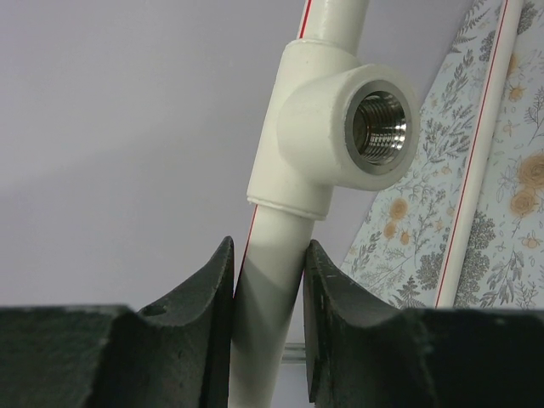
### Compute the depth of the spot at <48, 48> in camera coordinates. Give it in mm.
405 mm

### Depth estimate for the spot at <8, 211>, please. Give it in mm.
460 mm

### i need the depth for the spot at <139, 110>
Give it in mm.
463 mm

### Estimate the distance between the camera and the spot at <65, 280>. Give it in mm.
523 mm

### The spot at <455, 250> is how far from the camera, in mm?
469 mm

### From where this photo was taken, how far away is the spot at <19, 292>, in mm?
507 mm

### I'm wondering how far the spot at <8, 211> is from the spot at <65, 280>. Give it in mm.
134 mm

